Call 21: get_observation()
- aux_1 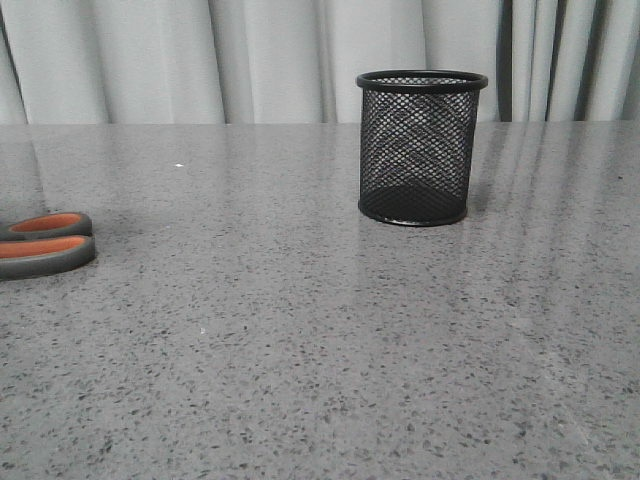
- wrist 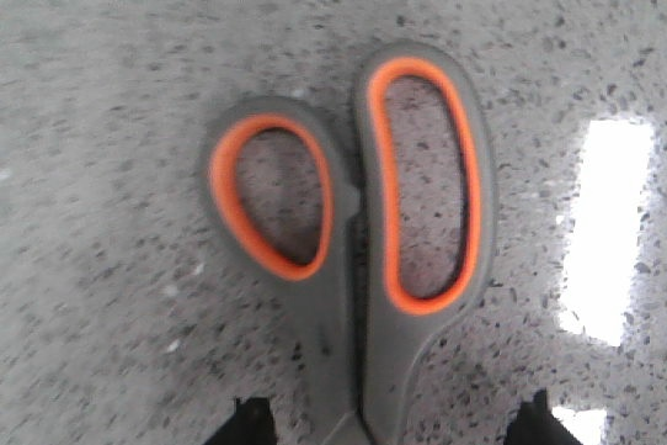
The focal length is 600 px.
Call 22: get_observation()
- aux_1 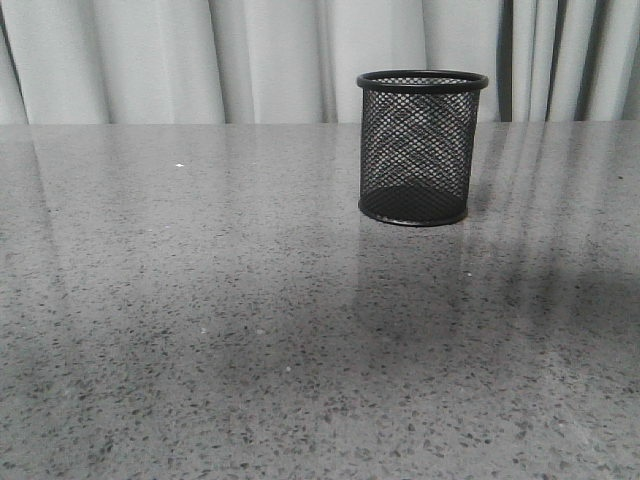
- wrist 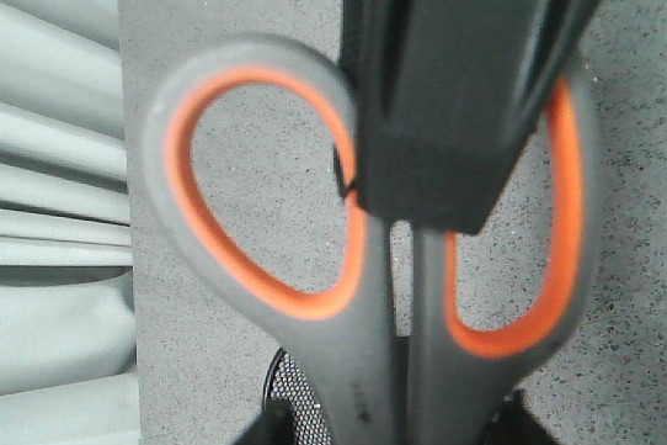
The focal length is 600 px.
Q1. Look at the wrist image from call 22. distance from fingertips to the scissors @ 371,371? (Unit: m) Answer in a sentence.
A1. The gap is 0.026 m.

